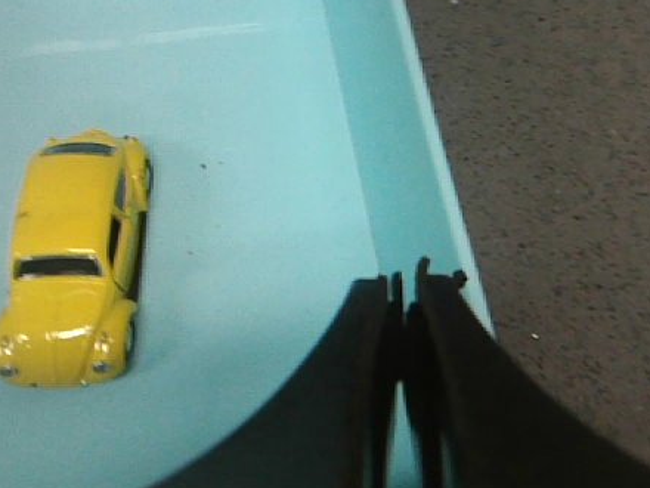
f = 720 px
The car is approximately 5 cm in width.
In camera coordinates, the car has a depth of 26 cm.
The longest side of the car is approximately 10 cm.
